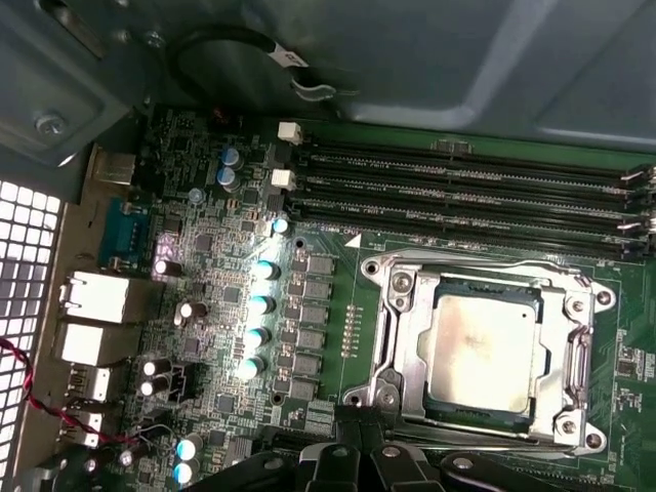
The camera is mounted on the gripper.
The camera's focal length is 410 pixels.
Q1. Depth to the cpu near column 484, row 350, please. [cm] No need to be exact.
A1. 16 centimeters.

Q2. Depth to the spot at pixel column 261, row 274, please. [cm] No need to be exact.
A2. 17 centimeters.

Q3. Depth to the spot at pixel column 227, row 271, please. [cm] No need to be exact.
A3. 18 centimeters.

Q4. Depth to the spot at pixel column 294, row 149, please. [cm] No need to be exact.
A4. 17 centimeters.

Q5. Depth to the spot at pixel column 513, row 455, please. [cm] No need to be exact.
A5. 16 centimeters.

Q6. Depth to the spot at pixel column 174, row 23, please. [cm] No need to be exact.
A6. 13 centimeters.

